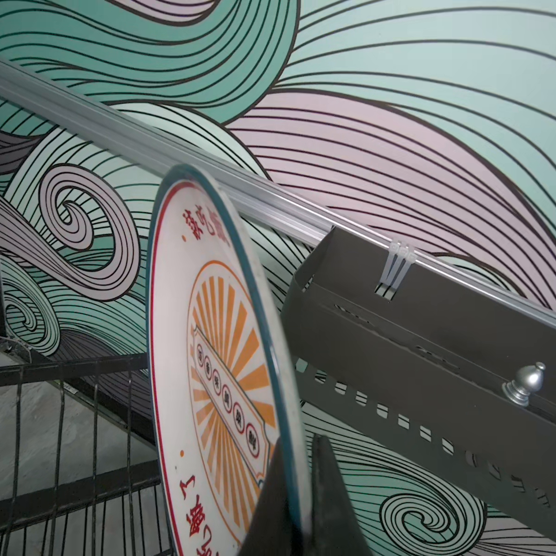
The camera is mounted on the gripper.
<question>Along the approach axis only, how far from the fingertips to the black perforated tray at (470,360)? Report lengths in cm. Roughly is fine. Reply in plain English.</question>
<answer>The remaining forward travel before the fingers are even with the black perforated tray at (470,360) is 15 cm.</answer>
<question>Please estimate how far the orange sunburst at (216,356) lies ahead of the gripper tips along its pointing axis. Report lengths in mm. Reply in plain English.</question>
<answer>Counting only the direction the gripper points, the orange sunburst at (216,356) is ahead of the jaw tips by 65 mm.</answer>
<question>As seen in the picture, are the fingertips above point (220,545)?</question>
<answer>Yes.</answer>
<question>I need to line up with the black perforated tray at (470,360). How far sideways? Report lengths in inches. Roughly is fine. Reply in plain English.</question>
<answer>For the fingers to line up with the black perforated tray at (470,360), the hand should shift 6 in to the right.</answer>
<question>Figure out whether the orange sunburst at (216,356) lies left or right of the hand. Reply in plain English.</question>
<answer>The orange sunburst at (216,356) lies to the gripper's left.</answer>
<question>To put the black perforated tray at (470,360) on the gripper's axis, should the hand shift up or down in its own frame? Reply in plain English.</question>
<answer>In the gripper's own frame, pointing straight at the black perforated tray at (470,360) requires the gripper to move down.</answer>
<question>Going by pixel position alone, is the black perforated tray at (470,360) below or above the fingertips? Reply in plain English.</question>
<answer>The black perforated tray at (470,360) appears above the fingertips in the 2D image.</answer>
